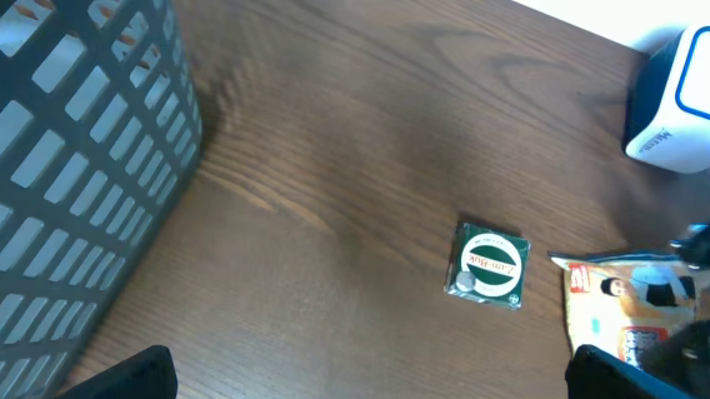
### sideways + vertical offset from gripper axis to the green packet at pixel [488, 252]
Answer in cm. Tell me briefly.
The gripper should go 10.6 cm right and 10.6 cm down.

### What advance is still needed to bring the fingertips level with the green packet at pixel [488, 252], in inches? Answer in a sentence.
To be level with the green packet at pixel [488, 252], the gripper must still advance 9.5 in.

